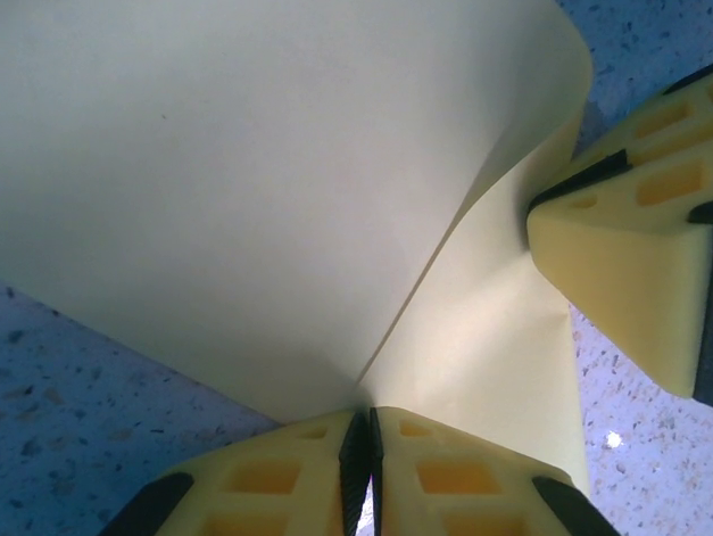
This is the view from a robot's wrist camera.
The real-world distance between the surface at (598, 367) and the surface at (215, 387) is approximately 105 millimetres.
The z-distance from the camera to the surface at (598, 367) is 124 millimetres.
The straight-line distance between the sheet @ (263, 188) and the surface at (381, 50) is 32 millimetres.
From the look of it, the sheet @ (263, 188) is 73 millimetres from the camera.
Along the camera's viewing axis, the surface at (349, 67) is 76 millimetres out.
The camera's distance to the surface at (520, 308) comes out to 105 millimetres.
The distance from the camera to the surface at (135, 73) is 62 millimetres.
